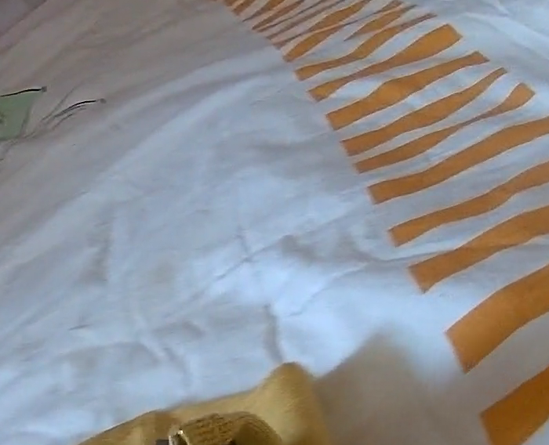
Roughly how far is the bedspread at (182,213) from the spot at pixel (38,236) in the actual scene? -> 0.161m
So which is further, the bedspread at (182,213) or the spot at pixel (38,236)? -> the spot at pixel (38,236)
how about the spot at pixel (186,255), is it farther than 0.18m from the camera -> yep
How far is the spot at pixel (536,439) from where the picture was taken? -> 0.140m
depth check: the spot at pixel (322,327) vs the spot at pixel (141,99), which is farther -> the spot at pixel (141,99)
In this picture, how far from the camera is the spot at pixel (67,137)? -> 0.547m
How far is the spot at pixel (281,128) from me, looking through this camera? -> 0.337m
